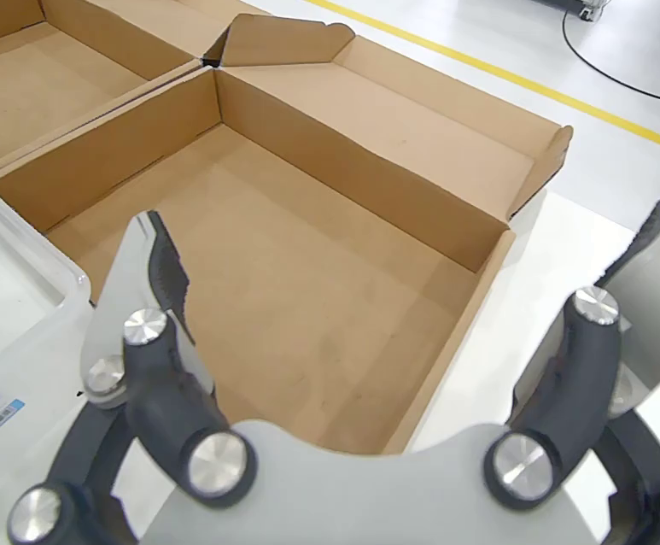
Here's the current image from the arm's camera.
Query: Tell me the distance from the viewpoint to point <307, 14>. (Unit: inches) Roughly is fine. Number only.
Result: 72
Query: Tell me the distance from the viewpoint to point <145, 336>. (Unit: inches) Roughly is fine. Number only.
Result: 4
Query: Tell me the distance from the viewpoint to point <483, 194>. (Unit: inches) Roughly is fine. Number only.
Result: 13
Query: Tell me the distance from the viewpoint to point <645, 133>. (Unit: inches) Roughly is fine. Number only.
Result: 58
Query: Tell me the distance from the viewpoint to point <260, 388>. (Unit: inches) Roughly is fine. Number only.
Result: 12
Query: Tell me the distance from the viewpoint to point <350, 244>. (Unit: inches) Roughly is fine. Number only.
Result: 15
